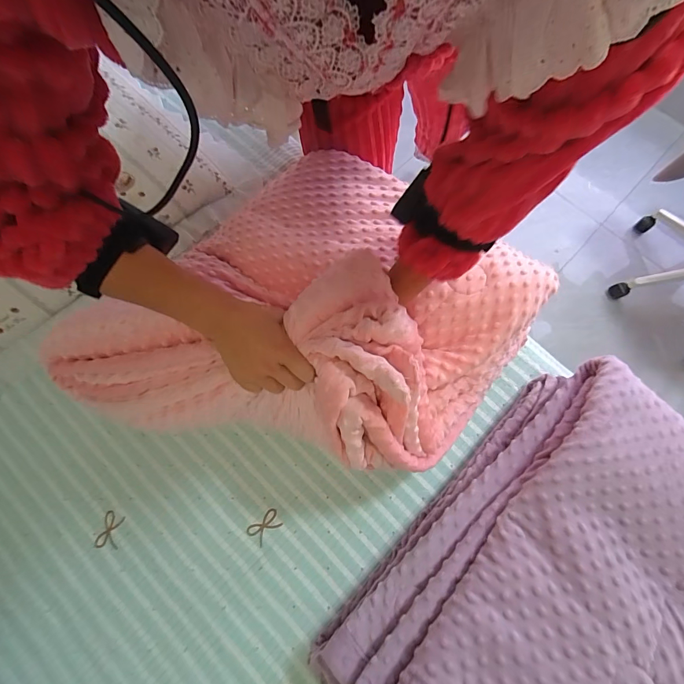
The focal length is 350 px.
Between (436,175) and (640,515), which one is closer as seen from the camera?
(436,175)

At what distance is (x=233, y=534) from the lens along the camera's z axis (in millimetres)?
601

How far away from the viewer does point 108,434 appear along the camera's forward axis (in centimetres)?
62.8

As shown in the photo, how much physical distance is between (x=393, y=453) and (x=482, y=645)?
0.225 meters

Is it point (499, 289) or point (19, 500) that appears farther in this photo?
point (19, 500)

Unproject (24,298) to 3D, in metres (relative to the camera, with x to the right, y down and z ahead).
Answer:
(-0.607, -0.082, 0.666)

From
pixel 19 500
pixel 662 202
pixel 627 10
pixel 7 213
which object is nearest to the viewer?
pixel 627 10

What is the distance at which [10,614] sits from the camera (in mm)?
562

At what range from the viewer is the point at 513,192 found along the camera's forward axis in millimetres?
314

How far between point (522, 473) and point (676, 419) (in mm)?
228

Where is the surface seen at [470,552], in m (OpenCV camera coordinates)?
(0.169, 0.276, 0.456)

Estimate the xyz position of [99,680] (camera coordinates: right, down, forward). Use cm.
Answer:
(-37.4, 52.4, 53.8)

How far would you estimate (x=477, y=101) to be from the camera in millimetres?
260

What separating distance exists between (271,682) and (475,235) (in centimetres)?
70.7

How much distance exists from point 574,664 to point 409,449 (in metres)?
0.286

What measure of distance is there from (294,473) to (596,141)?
0.602 meters

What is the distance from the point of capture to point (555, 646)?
393mm

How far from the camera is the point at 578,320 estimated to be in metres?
1.347

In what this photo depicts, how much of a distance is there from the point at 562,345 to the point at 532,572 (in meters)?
1.128

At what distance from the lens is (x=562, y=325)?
1.367 metres

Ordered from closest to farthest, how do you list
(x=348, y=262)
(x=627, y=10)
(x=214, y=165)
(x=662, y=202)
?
(x=627, y=10) < (x=348, y=262) < (x=214, y=165) < (x=662, y=202)

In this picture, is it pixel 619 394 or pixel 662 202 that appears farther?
pixel 662 202

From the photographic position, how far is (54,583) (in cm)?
57.9
